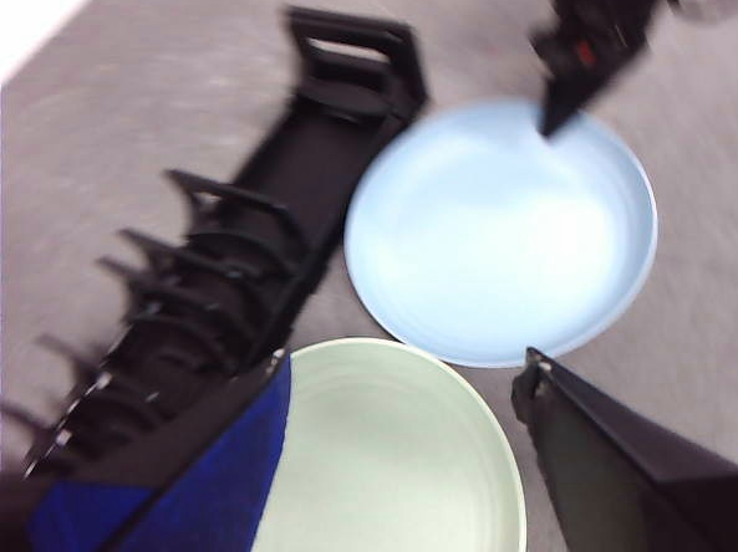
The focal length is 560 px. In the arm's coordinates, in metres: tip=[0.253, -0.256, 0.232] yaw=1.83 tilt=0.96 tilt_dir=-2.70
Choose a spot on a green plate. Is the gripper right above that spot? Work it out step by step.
Green plate: pixel (396, 464)
Going straight down, the gripper lands at: (511, 512)
Offset right in the picture ≈ -0.066 m
Offset up in the picture ≈ 0.031 m
Picture right, in the arm's axes = (cos(yaw), sin(yaw)) = (cos(1.83), sin(1.83)) = (-0.256, 0.967)
Picture up, in the arm's axes = (-sin(yaw), cos(yaw)) = (-0.967, -0.256)
Move = offset right × picture right + offset up × picture up = -0.066 × (-0.256, 0.967) + 0.031 × (-0.967, -0.256) = (-0.013, -0.072) m
Goal = tip + move = (0.253, -0.256) + (-0.013, -0.072) = (0.240, -0.328) m
Length of the move = √((-0.013)² + (-0.072)²) = 0.073 m
Lined up (within 0.02 m)? 0.073 ≥ 0.02, so no
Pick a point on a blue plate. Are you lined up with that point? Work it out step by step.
Blue plate: pixel (499, 240)
Going straight down, the gripper lands at: (511, 512)
Offset right in the picture ≈ 0.009 m (measured in the arm's xy plane; from this camera angle, the point appears left of the landing spot)
Offset up in the picture ≈ 0.175 m
Picture right, in the arm's axes = (cos(yaw), sin(yaw)) = (cos(1.83), sin(1.83)) = (-0.256, 0.967)
Picture up, in the arm's axes = (-sin(yaw), cos(yaw)) = (-0.967, -0.256)
Move = offset right × picture right + offset up × picture up = 0.009 × (-0.256, 0.967) + 0.175 × (-0.967, -0.256) = (-0.172, -0.036) m
Goal = tip + move = (0.253, -0.256) + (-0.172, -0.036) = (0.081, -0.292) m
Length of the move = √((-0.172)² + (-0.036)²) = 0.176 m
Lined up (within 0.02 m)? 0.176 ≥ 0.02, so no
